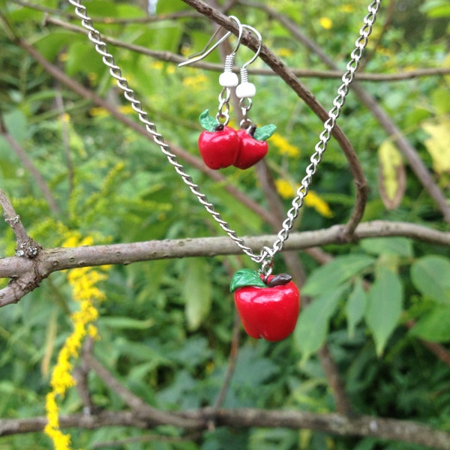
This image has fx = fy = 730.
the thin twig at pixel 144,132 vs the red apple charm at pixel 266,304, which is further away
thin twig
From the image, estimate how long the dangling apple earring at pixel 217,127 really is. Measure in centimeters.
4
Using depth, how far is the thin twig at pixel 144,132 from the dangling apple earring at pixel 217,127 in centimeters?
14
What's the depth to the dangling apple earring at pixel 217,127 in centimeters?
18
What's the depth of the silver ear wire at pixel 245,85 in this frame in centimeters?
19
